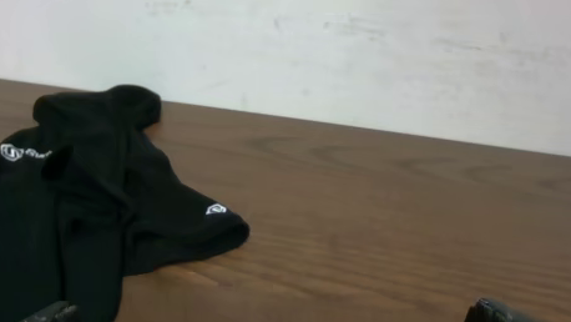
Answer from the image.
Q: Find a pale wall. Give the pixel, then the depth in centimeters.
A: (x=374, y=28), 56 cm
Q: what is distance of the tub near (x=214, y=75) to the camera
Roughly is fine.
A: I'd need a view that shows the tub, and this one doesn't.
